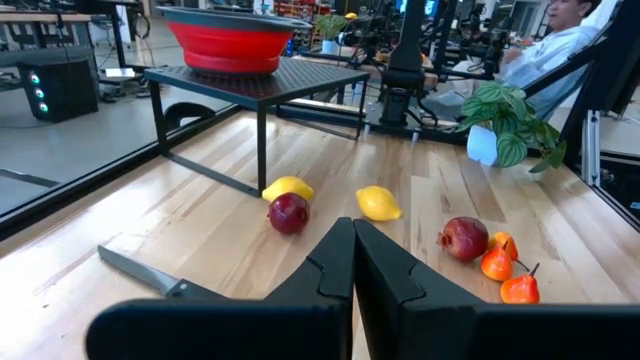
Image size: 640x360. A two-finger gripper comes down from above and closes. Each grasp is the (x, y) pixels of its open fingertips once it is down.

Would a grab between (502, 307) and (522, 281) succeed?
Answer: Yes

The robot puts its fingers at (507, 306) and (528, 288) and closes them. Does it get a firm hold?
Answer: Yes

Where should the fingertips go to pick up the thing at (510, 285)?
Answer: [[480, 285], [560, 310]]

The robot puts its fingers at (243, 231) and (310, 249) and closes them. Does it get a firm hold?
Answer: No

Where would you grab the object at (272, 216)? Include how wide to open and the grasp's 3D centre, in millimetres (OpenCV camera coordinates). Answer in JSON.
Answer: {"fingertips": [[259, 221], [317, 223]], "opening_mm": 69, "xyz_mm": [-40, 47, 387]}

